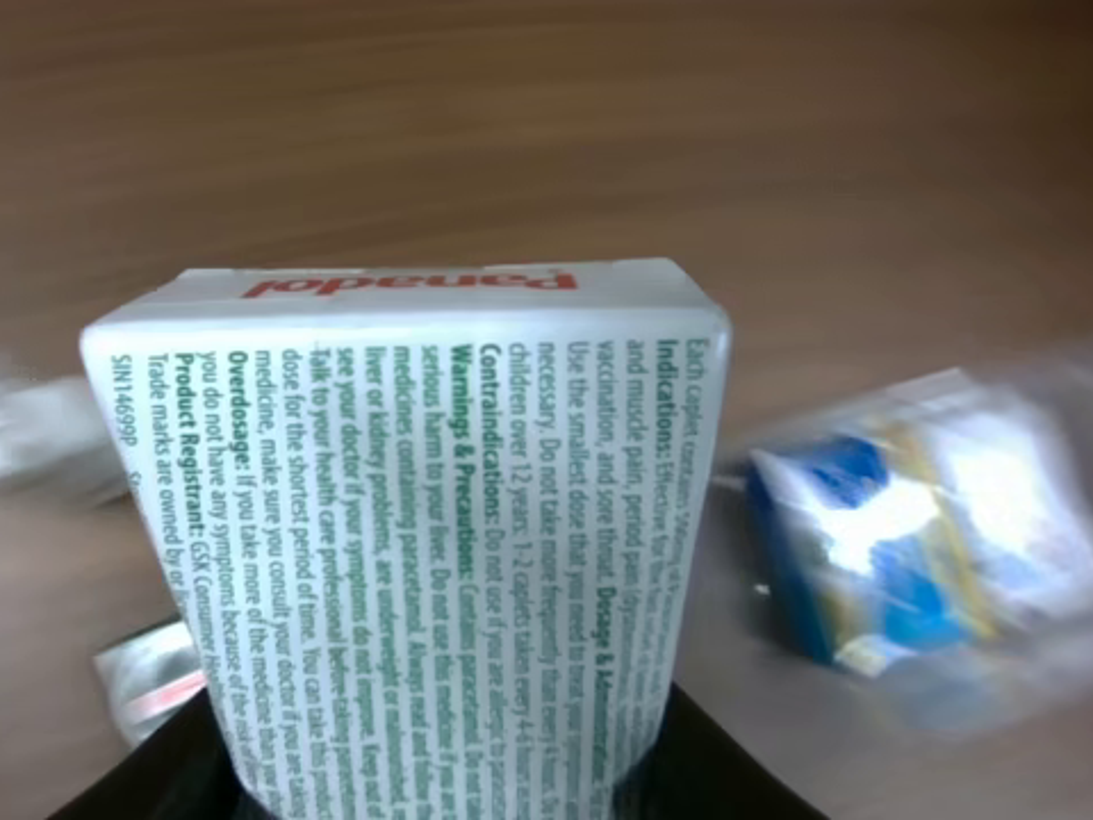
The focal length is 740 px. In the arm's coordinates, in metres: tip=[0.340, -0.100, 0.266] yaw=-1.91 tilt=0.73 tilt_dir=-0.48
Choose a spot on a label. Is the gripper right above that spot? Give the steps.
Label: at (420, 502)
Where the gripper would land: (445, 672)
Error right in the picture ≈ -0.007 m
Error up in the picture ≈ 0.017 m
Picture right, in the arm's axes = (cos(yaw), sin(yaw)) = (cos(-1.91), sin(-1.91)) = (-0.333, -0.943)
Picture up, in the arm's axes = (-sin(yaw), cos(yaw)) = (0.943, -0.333)
Move = error right * picture right + error up * picture up = -0.007 * (-0.333, -0.943) + 0.017 * (0.943, -0.333) = (0.018, 0.001) m
New position = tip + move = (0.340, -0.100) + (0.018, 0.001) = (0.358, -0.099) m
Distance to move = sqrt(0.018^2 + 0.001^2) = 0.018 m
Lined up (within 0.02 m)? 0.018 < 0.02, so yes
